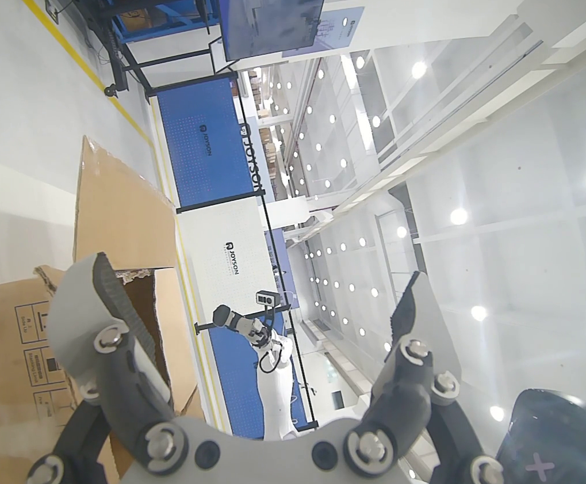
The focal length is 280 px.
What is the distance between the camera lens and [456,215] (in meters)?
4.38

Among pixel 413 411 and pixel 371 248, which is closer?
pixel 413 411

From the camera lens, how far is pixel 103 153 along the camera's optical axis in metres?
0.25

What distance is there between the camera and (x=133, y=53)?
2.74 metres

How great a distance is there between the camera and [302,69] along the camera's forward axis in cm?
578.8

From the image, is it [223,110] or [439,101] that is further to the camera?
[439,101]

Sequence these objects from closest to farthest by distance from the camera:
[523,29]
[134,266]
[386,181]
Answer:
[134,266] < [523,29] < [386,181]

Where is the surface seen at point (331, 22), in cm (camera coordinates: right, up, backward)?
(39.3, 223.3, -288.7)

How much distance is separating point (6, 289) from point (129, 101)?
3.09 m

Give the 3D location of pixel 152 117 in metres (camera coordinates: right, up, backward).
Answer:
(-1.705, 1.520, -3.257)

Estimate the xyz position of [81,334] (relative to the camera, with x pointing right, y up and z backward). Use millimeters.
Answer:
(-64, -28, -75)

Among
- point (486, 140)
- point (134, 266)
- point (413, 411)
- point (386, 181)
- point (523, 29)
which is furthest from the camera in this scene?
point (386, 181)

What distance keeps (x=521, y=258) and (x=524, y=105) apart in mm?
1948

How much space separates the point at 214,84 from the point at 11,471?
3.87 meters

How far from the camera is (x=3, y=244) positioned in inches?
11.79

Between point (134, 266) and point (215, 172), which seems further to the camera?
point (215, 172)

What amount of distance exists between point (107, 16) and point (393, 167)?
4.14m

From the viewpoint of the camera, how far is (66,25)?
5.478ft

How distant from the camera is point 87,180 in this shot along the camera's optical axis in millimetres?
227

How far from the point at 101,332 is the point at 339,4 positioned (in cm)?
351.1

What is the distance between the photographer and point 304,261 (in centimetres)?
700.8

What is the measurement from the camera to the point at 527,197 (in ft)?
12.00

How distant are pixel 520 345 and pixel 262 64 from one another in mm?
4929
